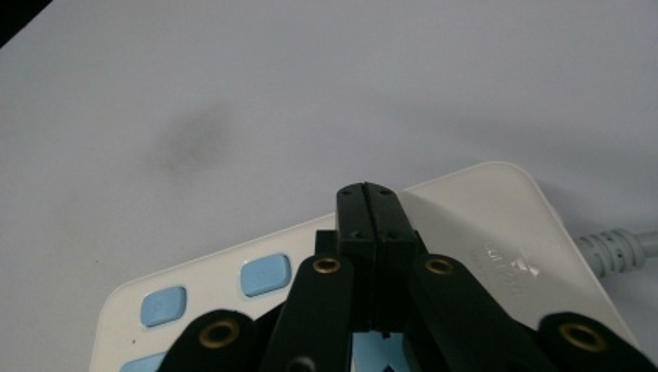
* **z offset the spot at (500, 264) from the spot at (435, 278):** 1.1 in
* **estimated 3D distance, the spot at (500, 264) to the spot at (607, 268):** 1.3 in
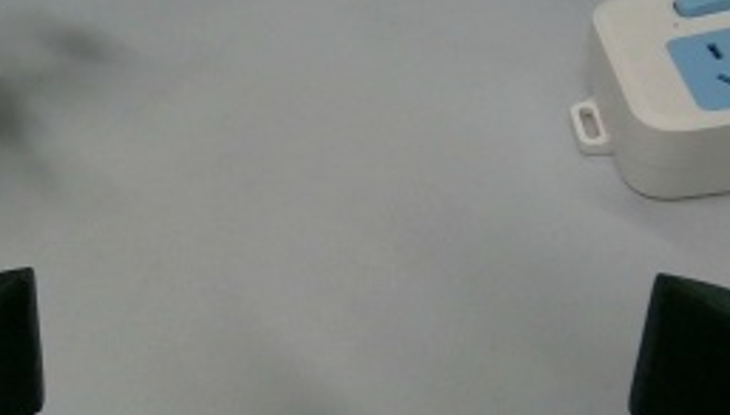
* **estimated 3D distance, the spot at (311, 342) to the spot at (640, 117):** 4.4 in
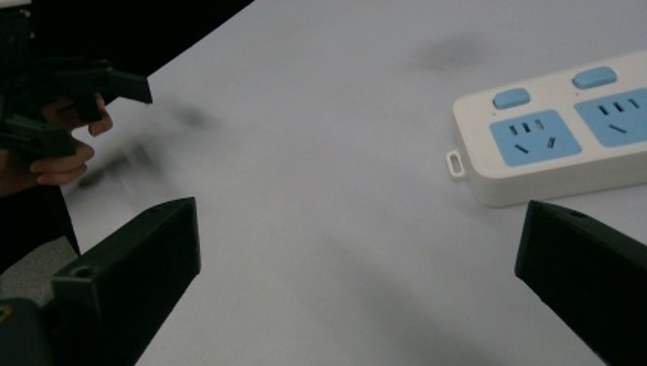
* **estimated 3D distance, the spot at (328, 313) to the spot at (646, 165):** 6.8 in
